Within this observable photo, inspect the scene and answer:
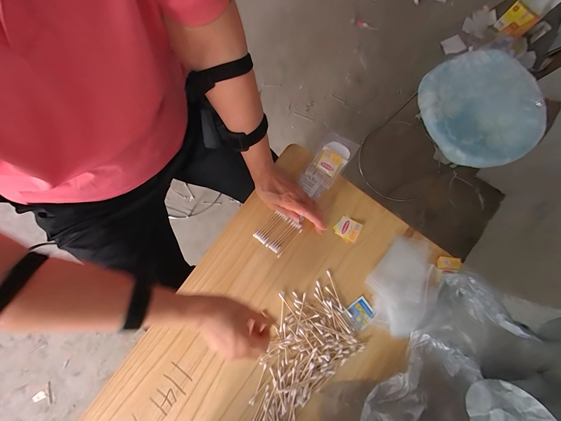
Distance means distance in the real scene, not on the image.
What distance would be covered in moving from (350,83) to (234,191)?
0.797 meters

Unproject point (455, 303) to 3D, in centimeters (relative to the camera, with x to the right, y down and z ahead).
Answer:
(29.8, 15.8, 41.3)

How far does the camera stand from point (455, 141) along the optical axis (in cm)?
58.8

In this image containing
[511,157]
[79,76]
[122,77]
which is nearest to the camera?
[79,76]

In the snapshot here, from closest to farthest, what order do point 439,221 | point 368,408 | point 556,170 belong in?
point 368,408 → point 556,170 → point 439,221

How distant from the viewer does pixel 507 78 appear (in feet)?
1.964

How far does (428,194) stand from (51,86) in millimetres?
1180

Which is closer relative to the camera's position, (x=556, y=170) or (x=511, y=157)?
(x=511, y=157)

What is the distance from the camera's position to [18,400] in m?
0.810

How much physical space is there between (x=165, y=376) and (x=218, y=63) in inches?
19.56

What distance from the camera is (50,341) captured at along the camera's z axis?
845 mm

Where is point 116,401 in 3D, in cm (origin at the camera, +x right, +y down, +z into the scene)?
(-27.9, 32.4, 41.1)

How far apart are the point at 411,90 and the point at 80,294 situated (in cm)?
141.0

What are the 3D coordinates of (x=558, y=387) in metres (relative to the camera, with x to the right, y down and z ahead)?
(0.393, 0.251, 0.344)

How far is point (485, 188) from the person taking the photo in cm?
93.6

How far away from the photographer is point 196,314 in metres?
0.311

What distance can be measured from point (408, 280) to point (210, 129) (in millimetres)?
439

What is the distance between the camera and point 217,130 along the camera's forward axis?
1.269ft

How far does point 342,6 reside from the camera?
109.7 centimetres

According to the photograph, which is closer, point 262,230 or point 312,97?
point 262,230

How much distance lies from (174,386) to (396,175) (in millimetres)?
1110

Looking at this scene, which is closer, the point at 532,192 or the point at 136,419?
the point at 136,419

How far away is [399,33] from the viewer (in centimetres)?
119.4
